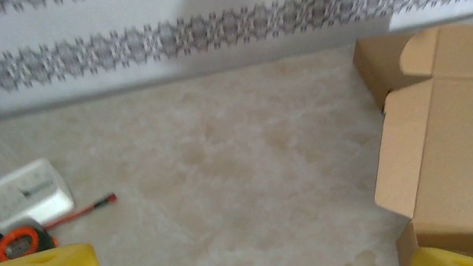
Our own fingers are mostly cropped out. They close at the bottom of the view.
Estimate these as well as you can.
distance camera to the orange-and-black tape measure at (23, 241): 0.368 m
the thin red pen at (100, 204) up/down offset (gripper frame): down by 0.189 m
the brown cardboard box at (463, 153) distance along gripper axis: 0.214 m
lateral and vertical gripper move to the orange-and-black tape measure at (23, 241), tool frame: left by 0.271 m, down by 0.190 m
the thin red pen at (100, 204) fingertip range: 0.400 m
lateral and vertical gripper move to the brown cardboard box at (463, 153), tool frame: right by 0.215 m, down by 0.073 m
